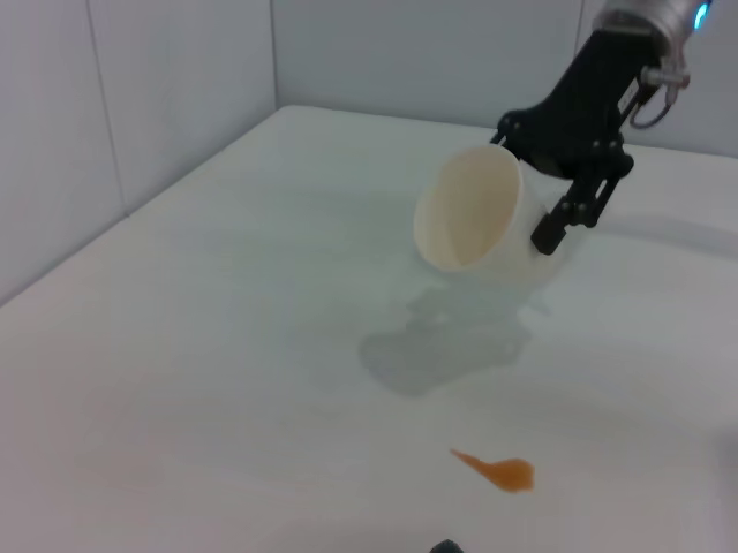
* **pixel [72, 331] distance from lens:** 0.498m.
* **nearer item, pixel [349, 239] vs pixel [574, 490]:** Pixel [574, 490].
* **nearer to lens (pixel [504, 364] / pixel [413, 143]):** Pixel [504, 364].
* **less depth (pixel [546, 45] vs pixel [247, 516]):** Pixel [247, 516].
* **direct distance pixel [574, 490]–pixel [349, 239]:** 0.316m.
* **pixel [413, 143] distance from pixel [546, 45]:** 0.196m.
